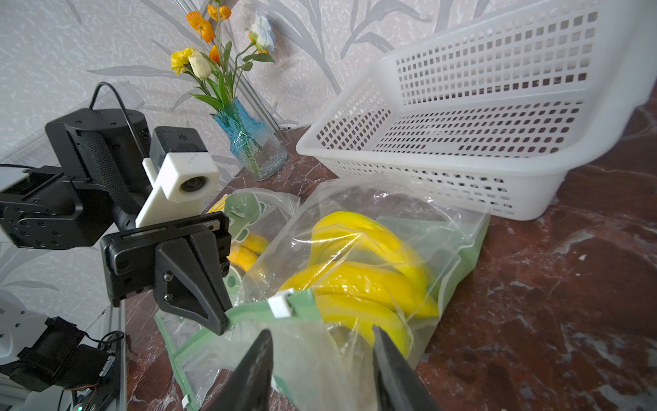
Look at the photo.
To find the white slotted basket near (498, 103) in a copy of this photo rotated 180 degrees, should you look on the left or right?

left

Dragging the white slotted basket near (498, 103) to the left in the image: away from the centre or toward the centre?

toward the centre

